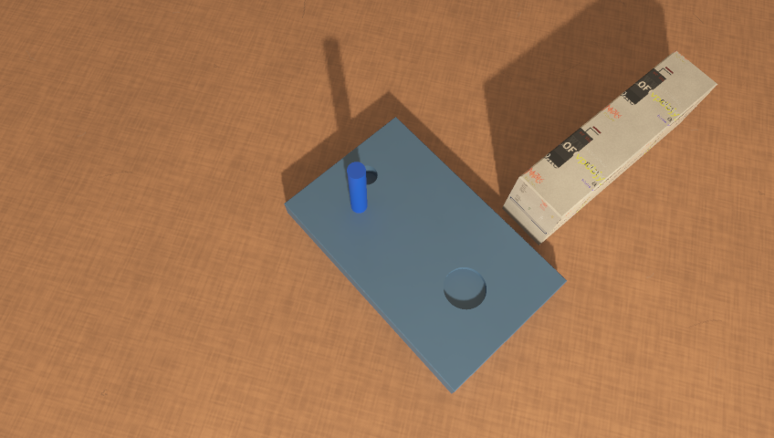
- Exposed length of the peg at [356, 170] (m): 0.05 m
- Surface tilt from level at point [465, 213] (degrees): 0 degrees
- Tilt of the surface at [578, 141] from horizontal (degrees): 0 degrees
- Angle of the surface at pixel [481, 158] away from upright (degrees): 90 degrees
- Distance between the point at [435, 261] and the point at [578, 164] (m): 0.09 m
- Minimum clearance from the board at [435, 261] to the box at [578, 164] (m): 0.01 m
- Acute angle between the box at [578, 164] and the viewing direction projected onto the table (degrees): 48 degrees
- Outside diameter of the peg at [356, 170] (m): 0.01 m
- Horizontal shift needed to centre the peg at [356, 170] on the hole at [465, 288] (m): 0.08 m
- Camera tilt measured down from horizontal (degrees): 69 degrees
